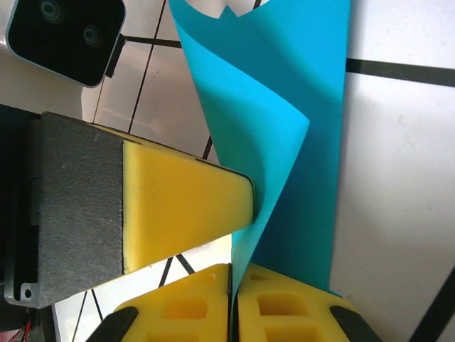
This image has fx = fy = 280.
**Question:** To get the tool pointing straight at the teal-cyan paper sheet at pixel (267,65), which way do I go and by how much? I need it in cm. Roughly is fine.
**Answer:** right by 1, up by 6

